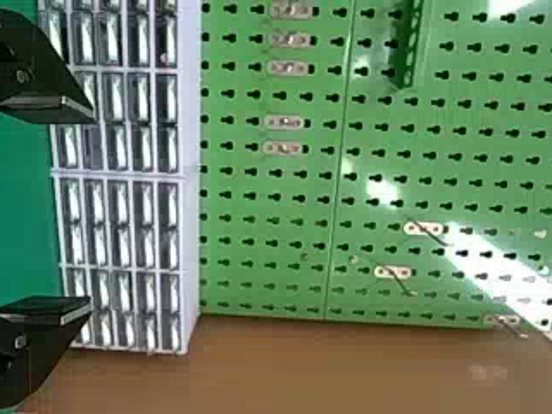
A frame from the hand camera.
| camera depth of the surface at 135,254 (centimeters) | 68.3 |
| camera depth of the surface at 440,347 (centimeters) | 87.5 |
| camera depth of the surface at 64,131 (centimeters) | 64.1 |
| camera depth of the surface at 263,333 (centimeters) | 88.0 |
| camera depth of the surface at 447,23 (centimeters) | 75.3 |
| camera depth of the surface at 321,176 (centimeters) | 84.0 |
